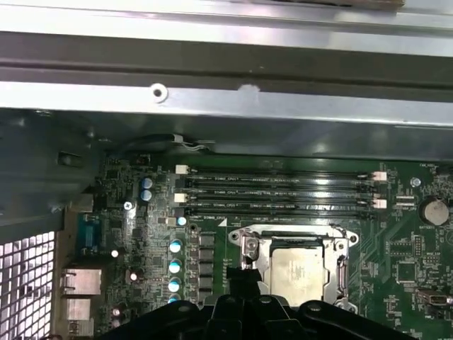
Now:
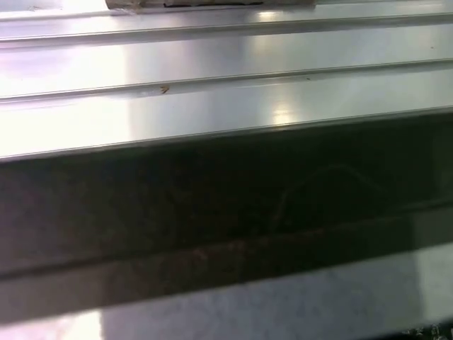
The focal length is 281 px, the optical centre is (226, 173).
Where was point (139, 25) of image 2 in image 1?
[249, 11]
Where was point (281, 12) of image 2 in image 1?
[366, 15]
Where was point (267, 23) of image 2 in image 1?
[353, 23]
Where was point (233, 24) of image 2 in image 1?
[324, 20]
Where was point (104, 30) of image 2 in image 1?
[222, 13]
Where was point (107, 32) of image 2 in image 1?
[224, 15]
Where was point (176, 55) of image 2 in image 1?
[274, 40]
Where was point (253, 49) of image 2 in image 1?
[337, 43]
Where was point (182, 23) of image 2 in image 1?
[284, 15]
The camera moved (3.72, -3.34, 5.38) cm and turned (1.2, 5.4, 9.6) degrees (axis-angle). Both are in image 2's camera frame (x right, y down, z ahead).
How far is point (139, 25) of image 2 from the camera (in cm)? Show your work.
In image 1: (249, 11)
Lens distortion: small
With the camera's turn undone = (249, 11) rotated by (-1.2, -5.4, -9.6) degrees = (196, 19)
Shift in x = 196 - 139 = 57 px
Pixels from centre = 196 - 226 = -30 px
Depth = (focal length * move right - pixels from centre * move ahead) / shift = (281 * 3.72 - (-30) * 5.38) / 57 = (1045.32 - (-161.4)) / 57 = 1206.72 / 57 = 21.2 cm
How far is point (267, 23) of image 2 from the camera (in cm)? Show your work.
In image 1: (353, 23)
Lens distortion: small
With the camera's turn undone = (353, 23) rotated by (-1.2, -5.4, -9.6) degrees = (297, 19)
Shift in x = 297 - 267 = 30 px
Pixels from centre = 297 - 226 = 71 px
Depth = (focal length * move right - pixels from centre * move ahead) / shift = (281 * 3.72 - 71 * 5.38) / 30 = (1045.32 - 381.98) / 30 = 663.34 / 30 = 22.1 cm
